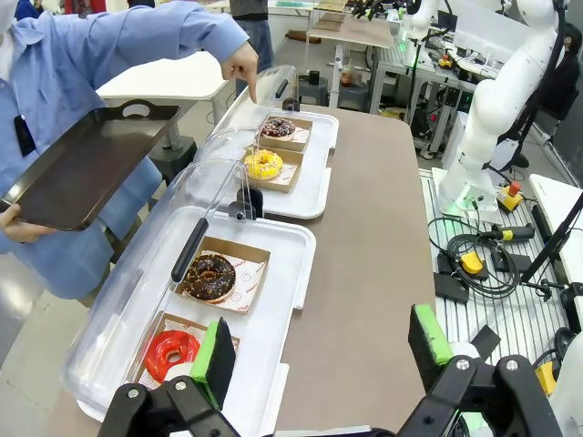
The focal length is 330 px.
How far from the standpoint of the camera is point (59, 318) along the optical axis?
4.411 ft

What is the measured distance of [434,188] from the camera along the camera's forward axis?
1037 millimetres

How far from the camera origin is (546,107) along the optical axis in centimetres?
190.8

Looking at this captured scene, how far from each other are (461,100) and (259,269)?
241.6 centimetres

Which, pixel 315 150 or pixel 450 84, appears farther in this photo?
pixel 450 84

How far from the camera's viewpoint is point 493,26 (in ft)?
5.511

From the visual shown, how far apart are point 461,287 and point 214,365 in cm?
78.6

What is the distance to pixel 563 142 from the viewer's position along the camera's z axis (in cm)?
277.3

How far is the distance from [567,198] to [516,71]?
635mm

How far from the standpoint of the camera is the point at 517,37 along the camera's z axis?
5.290 feet

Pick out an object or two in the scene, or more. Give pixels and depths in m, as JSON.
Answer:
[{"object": "yellow donut", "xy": [262, 164], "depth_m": 0.786}, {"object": "dark chocolate donut", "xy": [210, 276], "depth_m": 0.550}, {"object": "red donut", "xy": [171, 353], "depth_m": 0.446}]

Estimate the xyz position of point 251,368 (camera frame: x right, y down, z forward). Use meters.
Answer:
(-0.059, 0.220, 0.465)

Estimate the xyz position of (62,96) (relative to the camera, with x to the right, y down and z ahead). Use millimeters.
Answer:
(-419, -233, 471)

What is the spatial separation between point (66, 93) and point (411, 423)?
26.54 inches

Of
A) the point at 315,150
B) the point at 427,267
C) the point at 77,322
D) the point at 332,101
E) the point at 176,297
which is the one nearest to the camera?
the point at 176,297

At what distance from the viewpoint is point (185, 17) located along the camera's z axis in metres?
0.465

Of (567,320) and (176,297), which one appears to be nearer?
(176,297)

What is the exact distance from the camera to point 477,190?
90.9 cm
